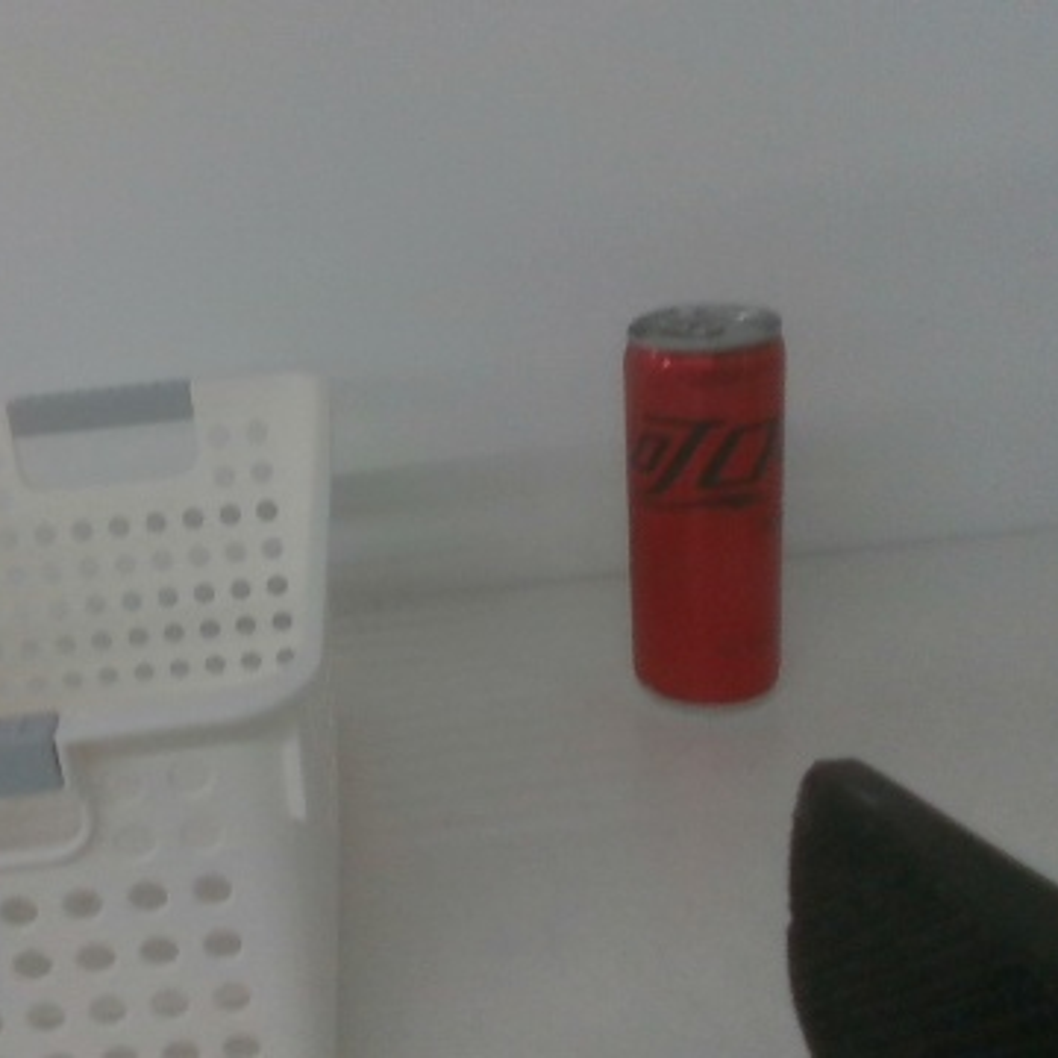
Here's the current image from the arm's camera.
the can_width	2.1 inches
the can/the dustbin closer to camera	the can
spatial distance the can at [703, 501] to the dustbin at [142, 592]	8.9 inches
